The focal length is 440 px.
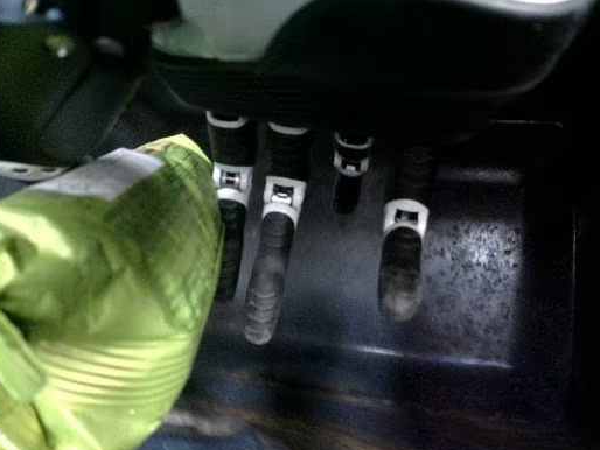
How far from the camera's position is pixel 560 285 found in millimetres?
230

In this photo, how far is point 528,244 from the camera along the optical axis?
0.246 metres

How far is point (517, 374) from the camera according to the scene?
226 millimetres

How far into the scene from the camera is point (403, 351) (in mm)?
255

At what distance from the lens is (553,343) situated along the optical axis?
0.223m

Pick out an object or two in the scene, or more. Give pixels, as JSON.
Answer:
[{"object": "packet", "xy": [103, 335]}]

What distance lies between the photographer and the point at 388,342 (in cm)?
26.0
